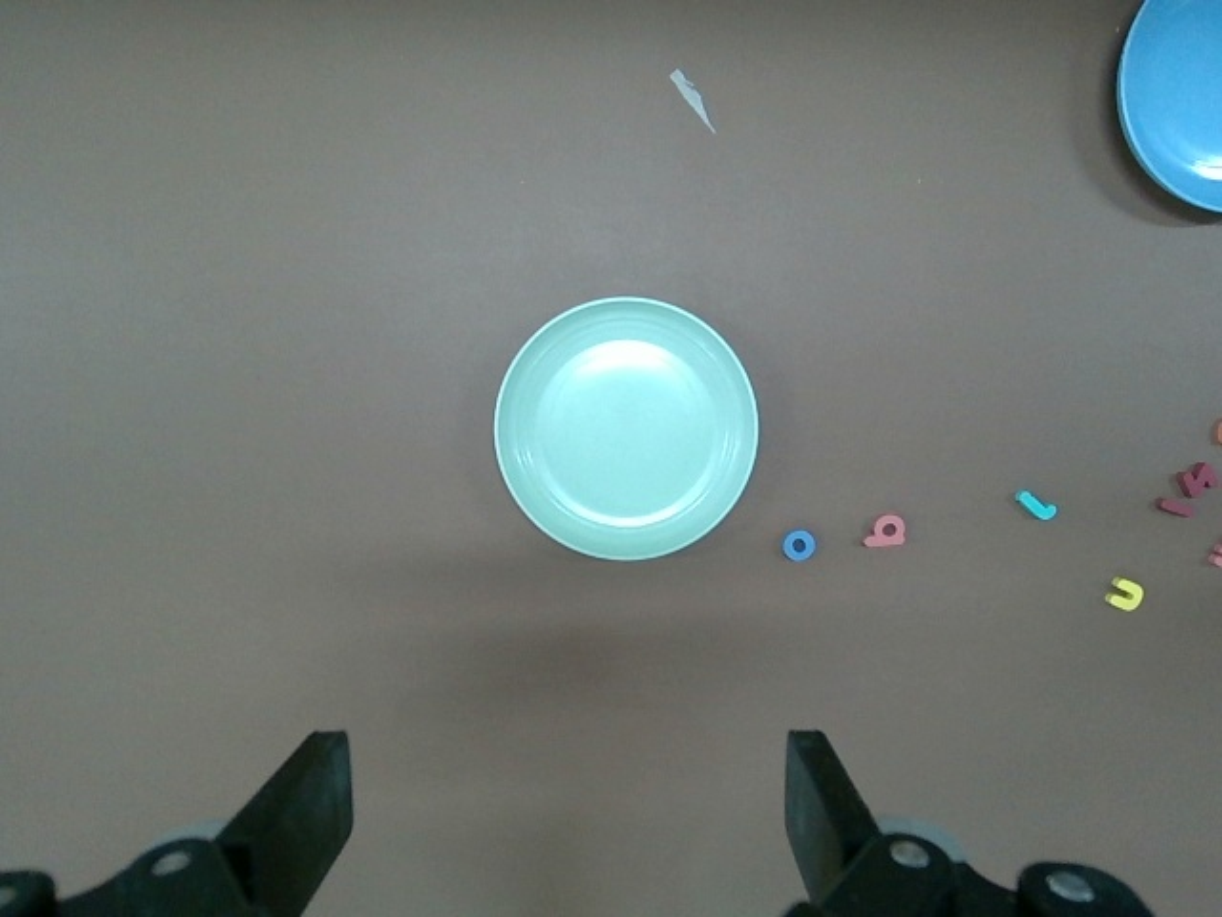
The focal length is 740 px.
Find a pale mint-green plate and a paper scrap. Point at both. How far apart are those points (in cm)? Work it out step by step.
Pale mint-green plate: at (625, 425), depth ≈ 57.4 cm
Paper scrap: at (680, 81), depth ≈ 55.1 cm
Offset in the image plane ≈ 26.0 cm
Depth offset = 57.4 - 55.1 = 2.3 cm
Distance = sqrt(offset in the image plane^2 + depth offset^2) = sqrt(26.0^2 + 2.3^2) = 26.1 cm
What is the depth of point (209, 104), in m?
0.544
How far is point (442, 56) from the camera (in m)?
0.544
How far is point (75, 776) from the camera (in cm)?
59.8
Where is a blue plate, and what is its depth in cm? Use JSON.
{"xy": [1169, 85], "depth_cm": 55.2}
